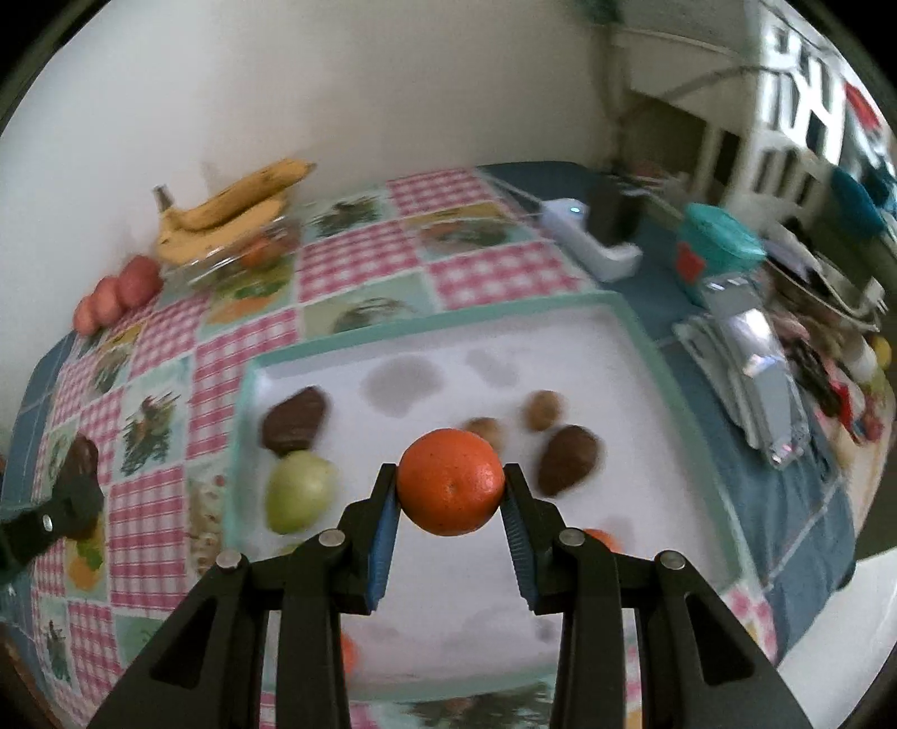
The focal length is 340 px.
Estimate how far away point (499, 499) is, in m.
0.101
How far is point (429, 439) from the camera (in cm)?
10.6
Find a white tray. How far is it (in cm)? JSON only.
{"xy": [453, 626], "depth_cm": 15.5}
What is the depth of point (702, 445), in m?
0.169
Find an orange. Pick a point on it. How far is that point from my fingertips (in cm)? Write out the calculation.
Where the fingertips would meet: pixel (449, 480), depth: about 12.9 cm
Orange: pixel (449, 479), depth: about 9.6 cm
Forward = object depth - fingertip depth = 9.6 - 12.9 = -3.3 cm
Right of the fingertips: about 0.0 cm
Down from the fingertips: about -1.0 cm
Total distance = sqrt(forward^2 + right^2 + down^2) = sqrt((-3.3)^2 + 0.0^2 + (-1.0)^2) = 3.4 cm
